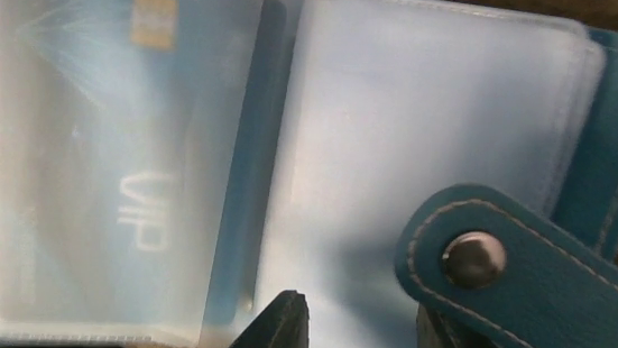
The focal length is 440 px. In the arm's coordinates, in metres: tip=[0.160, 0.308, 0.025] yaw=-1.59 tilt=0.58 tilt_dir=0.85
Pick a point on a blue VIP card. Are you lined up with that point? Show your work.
Blue VIP card: at (126, 56)
Where the gripper would land: (367, 315)
Gap right in the image ≈ -0.044 m
Gap up in the image ≈ 0.056 m
Image right, in the arm's axes = (cos(yaw), sin(yaw)) = (cos(-1.59), sin(-1.59)) = (-0.019, -1.000)
Image up, in the arm's axes = (-sin(yaw), cos(yaw)) = (1.000, -0.019)
Move = gap right × image right + gap up × image up = -0.044 × (-0.019, -1.000) + 0.056 × (1.000, -0.019) = (0.057, 0.043) m
Goal = tip + move = (0.160, 0.308) + (0.057, 0.043) = (0.217, 0.351) m
Distance to move = √(0.057² + 0.043²) = 0.071 m
Lined up (within 0.02 m)? 0.071 ≥ 0.02, so no
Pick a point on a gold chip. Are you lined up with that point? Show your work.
Gold chip: at (153, 9)
Where the gripper would land: (367, 315)
Gap right in the image ≈ -0.038 m
Gap up in the image ≈ 0.065 m
Image right, in the arm's axes = (cos(yaw), sin(yaw)) = (cos(-1.59), sin(-1.59)) = (-0.019, -1.000)
Image up, in the arm's axes = (-sin(yaw), cos(yaw)) = (1.000, -0.019)
Move = gap right × image right + gap up × image up = -0.038 × (-0.019, -1.000) + 0.065 × (1.000, -0.019) = (0.066, 0.037) m
Goal = tip + move = (0.160, 0.308) + (0.066, 0.037) = (0.226, 0.345) m
Distance to move = √(0.066² + 0.037²) = 0.076 m
Lined up (within 0.02 m)? 0.076 ≥ 0.02, so no
